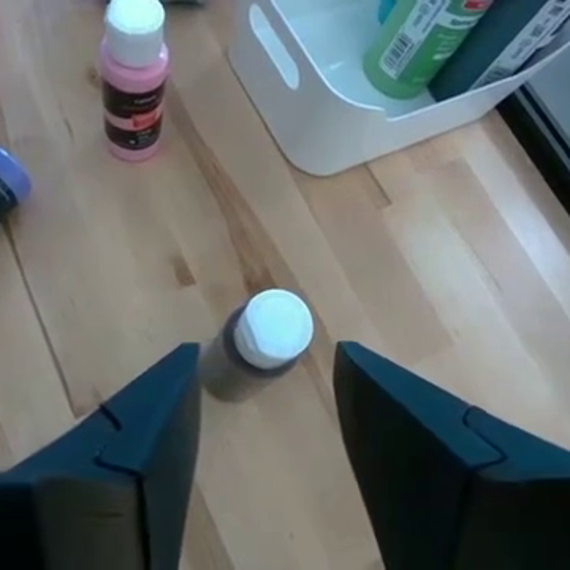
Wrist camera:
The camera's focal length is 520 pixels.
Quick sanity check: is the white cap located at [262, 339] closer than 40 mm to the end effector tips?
No.
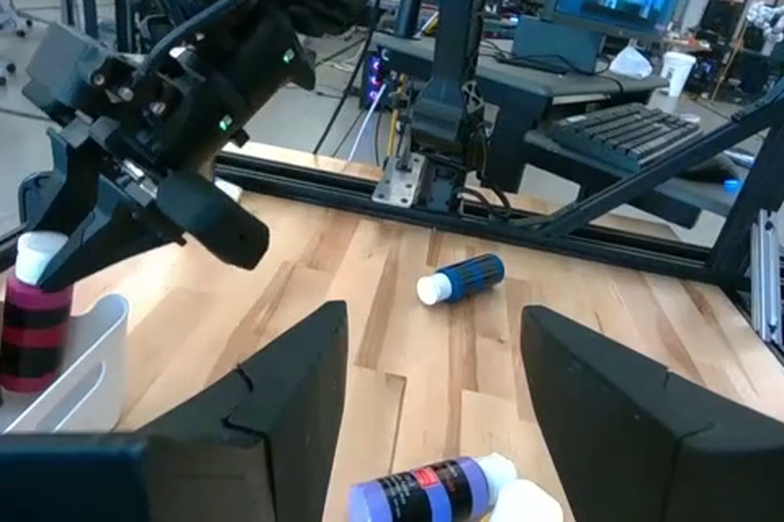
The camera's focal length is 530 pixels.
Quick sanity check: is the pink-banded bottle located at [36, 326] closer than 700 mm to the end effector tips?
Yes.
